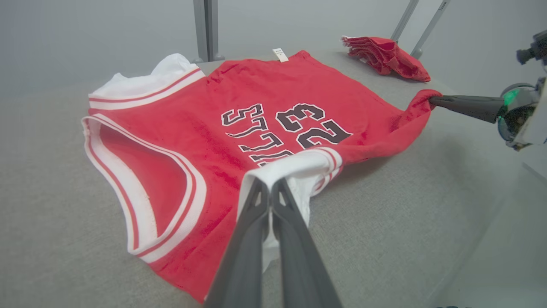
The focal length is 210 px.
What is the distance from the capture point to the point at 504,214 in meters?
0.27

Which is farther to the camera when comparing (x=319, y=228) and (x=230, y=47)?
(x=230, y=47)

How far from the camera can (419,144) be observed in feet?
1.04

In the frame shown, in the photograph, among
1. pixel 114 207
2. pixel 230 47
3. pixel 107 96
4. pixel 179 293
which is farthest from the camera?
pixel 230 47

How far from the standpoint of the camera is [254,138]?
0.25 m

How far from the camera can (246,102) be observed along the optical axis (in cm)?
29.6

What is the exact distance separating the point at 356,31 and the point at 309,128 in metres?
0.86

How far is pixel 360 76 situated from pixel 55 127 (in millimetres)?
493

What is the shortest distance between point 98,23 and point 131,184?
485 millimetres

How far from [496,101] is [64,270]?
0.47m

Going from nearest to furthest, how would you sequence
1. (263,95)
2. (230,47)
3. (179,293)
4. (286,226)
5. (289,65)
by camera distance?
(286,226)
(179,293)
(263,95)
(289,65)
(230,47)

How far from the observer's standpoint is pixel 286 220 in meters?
0.08

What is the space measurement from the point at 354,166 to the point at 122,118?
0.904 ft

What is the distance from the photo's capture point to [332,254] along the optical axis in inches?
7.71

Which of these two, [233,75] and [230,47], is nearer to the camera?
[233,75]

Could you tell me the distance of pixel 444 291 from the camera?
0.648ft

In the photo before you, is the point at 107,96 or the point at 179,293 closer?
the point at 179,293

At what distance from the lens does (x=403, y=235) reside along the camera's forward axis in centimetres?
22.4

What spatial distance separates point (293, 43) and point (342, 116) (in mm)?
596

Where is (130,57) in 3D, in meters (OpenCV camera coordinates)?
(-0.368, -0.272, 0.526)

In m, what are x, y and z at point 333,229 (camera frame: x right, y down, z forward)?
(0.059, 0.066, 0.209)

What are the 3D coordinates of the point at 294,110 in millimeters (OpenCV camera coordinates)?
(30, -75, 302)

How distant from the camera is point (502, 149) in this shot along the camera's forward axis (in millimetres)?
359
